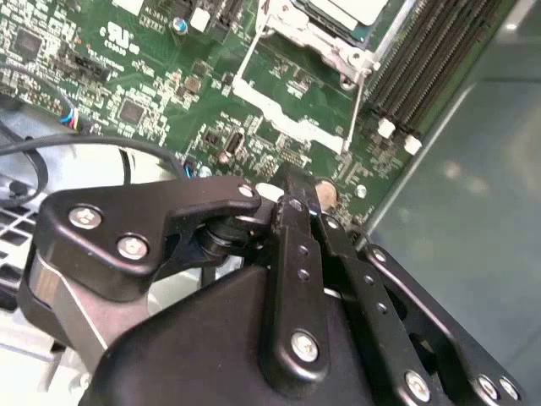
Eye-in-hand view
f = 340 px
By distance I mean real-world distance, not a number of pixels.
direct distance the point at (270, 64)–the point at (362, 367)	16 cm.
the point at (385, 87) z distance from camera	20 cm.
the point at (22, 348) depth value	14 cm.
real distance the point at (385, 87) to the point at (22, 348)	22 cm.
dist the point at (519, 93) to the point at (51, 211)	20 cm.
viewer distance to the point at (442, 231)	17 cm.
depth to the point at (51, 211)	7 cm.
